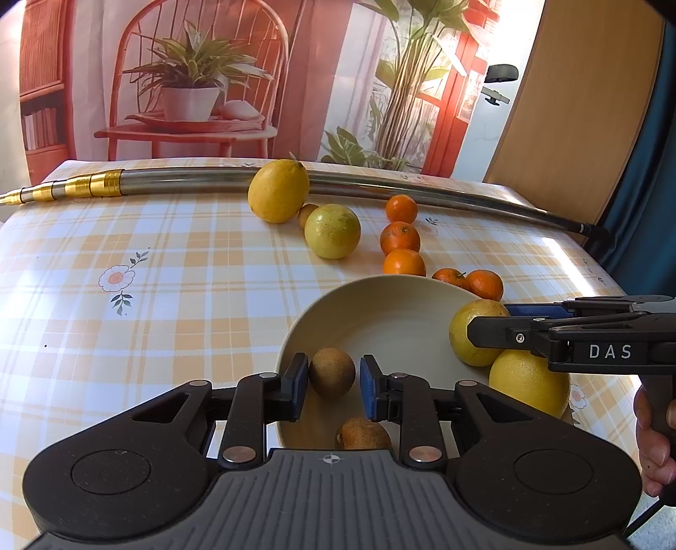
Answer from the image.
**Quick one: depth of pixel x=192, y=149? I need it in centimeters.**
66.3 cm or so.

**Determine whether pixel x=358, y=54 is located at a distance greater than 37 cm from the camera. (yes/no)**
yes

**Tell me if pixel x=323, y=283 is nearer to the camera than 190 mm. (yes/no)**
no

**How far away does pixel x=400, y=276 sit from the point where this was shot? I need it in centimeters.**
Pixel x=400, y=276 sits about 22.7 cm away.

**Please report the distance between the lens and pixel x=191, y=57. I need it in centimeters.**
Approximately 50.9 cm.

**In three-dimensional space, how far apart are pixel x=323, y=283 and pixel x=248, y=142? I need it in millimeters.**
About 589 mm apart.

